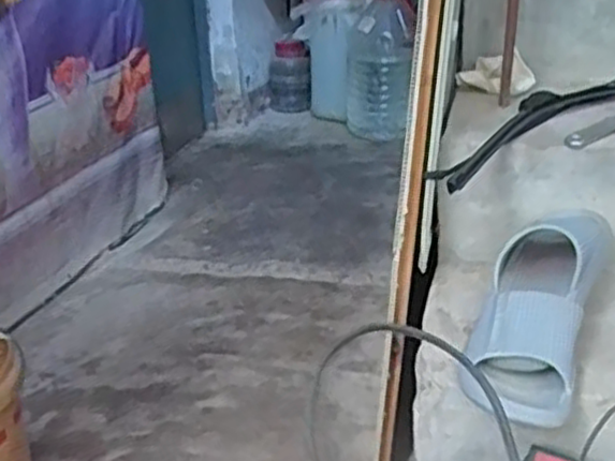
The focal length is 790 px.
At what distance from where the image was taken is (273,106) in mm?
2884

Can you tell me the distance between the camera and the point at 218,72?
2.67 meters

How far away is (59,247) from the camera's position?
69.84 inches

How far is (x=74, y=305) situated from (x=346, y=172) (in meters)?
1.01

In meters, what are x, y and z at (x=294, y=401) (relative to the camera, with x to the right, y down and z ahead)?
(-0.022, 0.298, 1.378)

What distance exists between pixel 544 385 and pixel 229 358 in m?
0.87

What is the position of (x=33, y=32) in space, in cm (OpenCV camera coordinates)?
(-55.7, -40.3, 163.5)

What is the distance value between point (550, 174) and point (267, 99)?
2088 millimetres

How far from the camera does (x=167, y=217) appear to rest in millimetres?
2199

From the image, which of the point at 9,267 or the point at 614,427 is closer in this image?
the point at 614,427

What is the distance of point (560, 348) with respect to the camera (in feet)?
2.46

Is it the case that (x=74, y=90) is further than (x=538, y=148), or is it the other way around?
(x=74, y=90)

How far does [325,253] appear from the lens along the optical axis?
1.87m

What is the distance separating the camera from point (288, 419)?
4.398 feet

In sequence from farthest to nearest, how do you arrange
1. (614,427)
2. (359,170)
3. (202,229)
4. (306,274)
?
(359,170) > (202,229) > (306,274) > (614,427)

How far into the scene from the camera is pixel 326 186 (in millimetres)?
2352

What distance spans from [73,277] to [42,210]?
0.17 m

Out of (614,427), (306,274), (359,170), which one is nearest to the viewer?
(614,427)

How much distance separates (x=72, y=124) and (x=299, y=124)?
110.5cm

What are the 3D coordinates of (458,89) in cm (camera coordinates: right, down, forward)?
(21.0, -19.6, 108.5)

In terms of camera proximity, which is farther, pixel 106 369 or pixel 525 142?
pixel 106 369

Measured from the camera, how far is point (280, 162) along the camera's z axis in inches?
97.27

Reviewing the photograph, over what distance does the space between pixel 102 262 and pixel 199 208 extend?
38.4cm
